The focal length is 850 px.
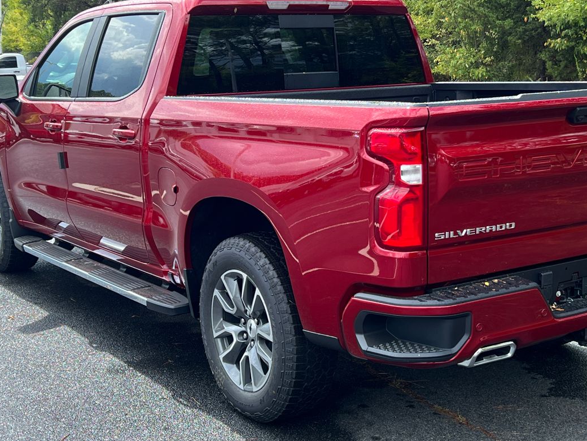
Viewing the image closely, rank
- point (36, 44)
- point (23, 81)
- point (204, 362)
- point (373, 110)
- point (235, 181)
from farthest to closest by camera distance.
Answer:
point (36, 44), point (23, 81), point (204, 362), point (235, 181), point (373, 110)

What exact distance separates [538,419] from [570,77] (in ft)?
72.0

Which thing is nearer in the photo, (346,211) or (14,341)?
(346,211)

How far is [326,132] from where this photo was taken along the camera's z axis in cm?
335

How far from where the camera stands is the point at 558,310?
11.5 feet

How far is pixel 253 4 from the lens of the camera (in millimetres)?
4757

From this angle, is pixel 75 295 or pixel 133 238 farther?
pixel 75 295

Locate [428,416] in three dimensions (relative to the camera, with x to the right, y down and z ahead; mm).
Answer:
(647, 936, 4061)

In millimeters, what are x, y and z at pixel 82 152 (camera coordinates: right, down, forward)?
(-1285, -411, 5256)

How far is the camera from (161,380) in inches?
182

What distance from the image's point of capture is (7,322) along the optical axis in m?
5.65

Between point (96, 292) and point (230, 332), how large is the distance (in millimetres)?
2625

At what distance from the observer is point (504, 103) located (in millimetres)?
3176

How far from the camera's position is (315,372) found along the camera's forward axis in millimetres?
3737

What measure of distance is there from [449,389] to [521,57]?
23.0m

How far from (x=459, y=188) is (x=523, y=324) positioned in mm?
613

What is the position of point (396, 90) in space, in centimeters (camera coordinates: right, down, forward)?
(65, -82, 537)

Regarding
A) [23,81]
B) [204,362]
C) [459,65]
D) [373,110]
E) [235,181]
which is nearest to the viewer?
[373,110]

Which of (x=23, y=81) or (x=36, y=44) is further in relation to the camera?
(x=36, y=44)

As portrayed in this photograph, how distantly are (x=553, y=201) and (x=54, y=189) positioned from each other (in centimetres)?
353

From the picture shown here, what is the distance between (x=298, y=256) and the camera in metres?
3.56

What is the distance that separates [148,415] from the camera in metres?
4.17

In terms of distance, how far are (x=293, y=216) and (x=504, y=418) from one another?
146cm
